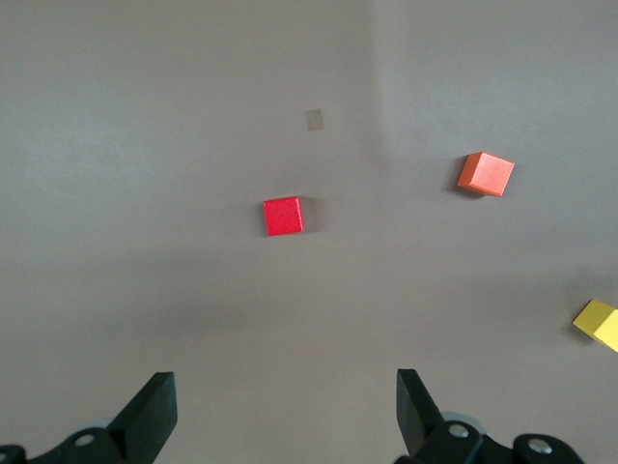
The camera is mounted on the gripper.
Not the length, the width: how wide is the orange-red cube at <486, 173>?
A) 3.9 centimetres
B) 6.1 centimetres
B)
